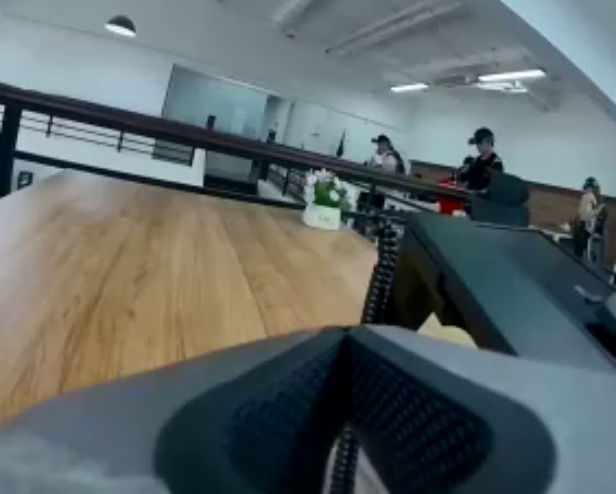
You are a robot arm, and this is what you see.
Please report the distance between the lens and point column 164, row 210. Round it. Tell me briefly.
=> Close to 0.9 m.
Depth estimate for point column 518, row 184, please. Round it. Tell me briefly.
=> Somewhere near 1.8 m.
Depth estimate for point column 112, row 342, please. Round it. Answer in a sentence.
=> The depth is 0.4 m.
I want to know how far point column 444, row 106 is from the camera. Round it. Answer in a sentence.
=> It's roughly 6.1 m from the lens.
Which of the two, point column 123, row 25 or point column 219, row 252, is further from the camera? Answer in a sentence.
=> I'd go with point column 123, row 25.
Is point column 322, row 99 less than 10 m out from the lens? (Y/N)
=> Y.
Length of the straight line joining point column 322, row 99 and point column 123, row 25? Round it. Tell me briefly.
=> About 4.1 m, straight-line.
